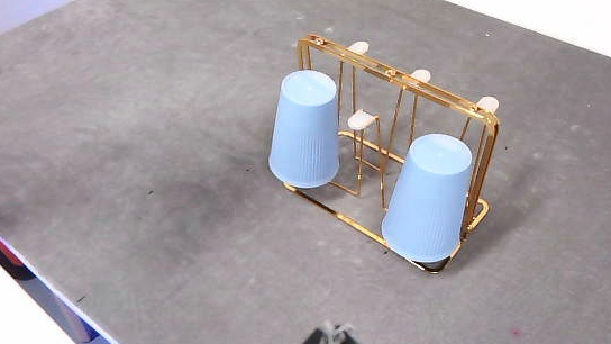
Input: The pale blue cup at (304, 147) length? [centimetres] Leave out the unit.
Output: 11.8
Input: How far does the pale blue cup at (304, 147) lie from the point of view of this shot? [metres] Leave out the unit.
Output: 0.510
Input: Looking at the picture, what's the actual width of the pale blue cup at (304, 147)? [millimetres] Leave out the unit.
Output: 64
